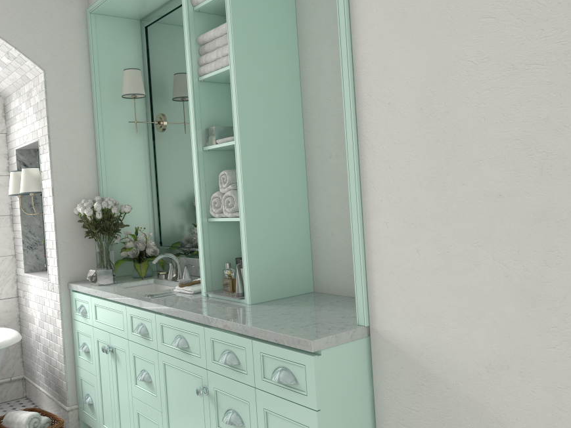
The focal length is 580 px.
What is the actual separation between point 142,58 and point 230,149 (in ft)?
5.83

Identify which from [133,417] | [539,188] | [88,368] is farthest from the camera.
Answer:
[88,368]

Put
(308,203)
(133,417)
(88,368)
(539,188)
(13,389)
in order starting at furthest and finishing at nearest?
1. (13,389)
2. (88,368)
3. (133,417)
4. (308,203)
5. (539,188)

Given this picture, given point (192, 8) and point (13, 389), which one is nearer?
point (192, 8)

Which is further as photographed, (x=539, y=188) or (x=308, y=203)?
(x=308, y=203)

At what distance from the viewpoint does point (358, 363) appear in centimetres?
238

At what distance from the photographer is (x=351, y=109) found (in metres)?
2.37

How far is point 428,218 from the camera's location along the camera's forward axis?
7.00 feet

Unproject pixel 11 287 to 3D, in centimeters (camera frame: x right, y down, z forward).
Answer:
(-249, 67, 528)

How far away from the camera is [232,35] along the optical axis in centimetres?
298

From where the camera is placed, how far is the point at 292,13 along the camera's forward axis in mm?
3237

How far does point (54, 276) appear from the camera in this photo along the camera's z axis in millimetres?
4425

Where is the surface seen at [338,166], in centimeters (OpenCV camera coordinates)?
(28, -25, 308)

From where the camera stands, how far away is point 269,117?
10.2ft

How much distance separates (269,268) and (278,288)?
128mm

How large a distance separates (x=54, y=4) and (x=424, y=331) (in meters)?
3.75

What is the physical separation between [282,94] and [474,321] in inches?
66.6

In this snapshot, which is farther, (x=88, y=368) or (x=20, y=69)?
(x=20, y=69)

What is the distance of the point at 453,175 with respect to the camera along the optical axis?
6.68ft

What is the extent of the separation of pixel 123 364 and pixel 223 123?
5.42 ft

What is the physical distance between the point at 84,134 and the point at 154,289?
4.37 feet

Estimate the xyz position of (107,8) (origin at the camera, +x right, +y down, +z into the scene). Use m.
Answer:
(-1.37, -1.57, 4.42)

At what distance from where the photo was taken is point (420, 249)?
2.17 metres
